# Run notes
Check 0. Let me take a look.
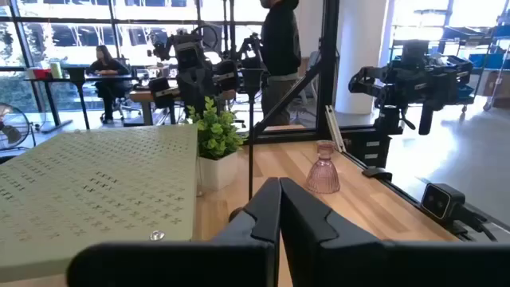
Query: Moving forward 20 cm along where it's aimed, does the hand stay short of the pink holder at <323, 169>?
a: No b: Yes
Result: b
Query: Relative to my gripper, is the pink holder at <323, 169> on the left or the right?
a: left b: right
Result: b
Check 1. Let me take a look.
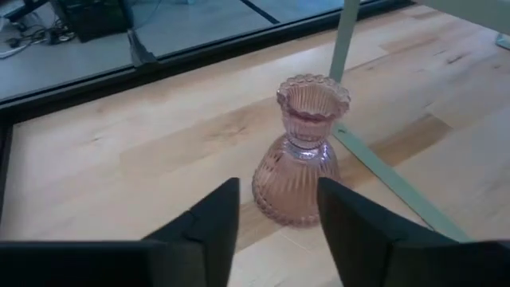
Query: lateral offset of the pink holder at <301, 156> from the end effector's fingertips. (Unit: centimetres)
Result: 1.9 cm to the right
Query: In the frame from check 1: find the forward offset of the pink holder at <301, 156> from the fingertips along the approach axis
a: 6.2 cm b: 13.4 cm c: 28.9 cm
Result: a
